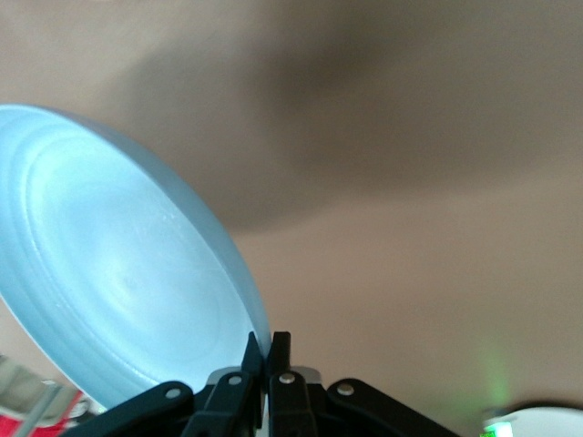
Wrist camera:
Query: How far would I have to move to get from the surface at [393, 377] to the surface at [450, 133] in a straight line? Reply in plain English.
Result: Close to 436 millimeters.
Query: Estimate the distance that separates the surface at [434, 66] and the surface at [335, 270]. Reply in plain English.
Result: roughly 250 millimeters
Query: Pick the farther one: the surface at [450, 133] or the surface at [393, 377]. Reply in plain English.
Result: The farther one is the surface at [393, 377].
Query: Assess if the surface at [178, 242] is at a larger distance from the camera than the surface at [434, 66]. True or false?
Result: false
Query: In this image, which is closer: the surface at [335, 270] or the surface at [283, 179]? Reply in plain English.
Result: The surface at [283, 179] is closer.
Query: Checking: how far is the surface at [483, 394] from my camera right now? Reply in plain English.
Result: Approximately 520 millimeters.
